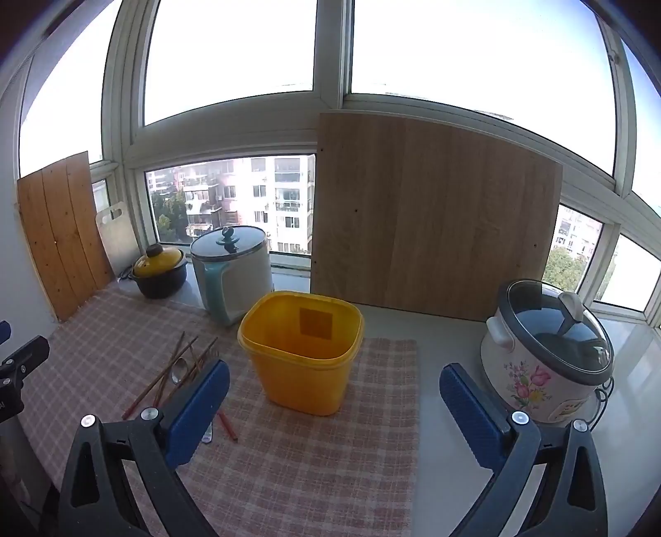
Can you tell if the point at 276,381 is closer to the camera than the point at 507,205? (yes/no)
Yes.

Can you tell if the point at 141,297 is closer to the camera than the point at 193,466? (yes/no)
No.

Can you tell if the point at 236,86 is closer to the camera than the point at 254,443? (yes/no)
No.

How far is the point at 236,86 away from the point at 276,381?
668 mm.

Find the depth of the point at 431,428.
316 mm.

